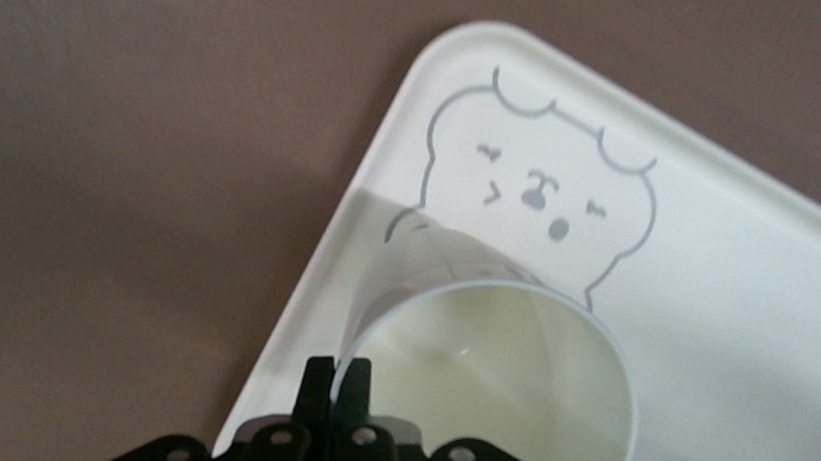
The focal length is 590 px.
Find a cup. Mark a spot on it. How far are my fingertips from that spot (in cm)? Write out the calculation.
Where the fingertips would meet: at (337, 413), depth ≈ 16.4 cm
Cup: at (486, 354), depth ≈ 22.7 cm
Ahead = object depth − fingertip depth = 22.7 − 16.4 = 6.3 cm
Right of the fingertips ≈ 5.3 cm
Down from the fingertips ≈ 0.1 cm
Distance = √(ahead² + right² + down²) = √(6.3² + 5.3² + 0.1²) = 8.2 cm
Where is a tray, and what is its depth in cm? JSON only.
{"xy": [721, 275], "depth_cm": 24.9}
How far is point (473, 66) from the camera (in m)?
0.227
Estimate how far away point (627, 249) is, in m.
0.244
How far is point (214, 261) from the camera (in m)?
0.229
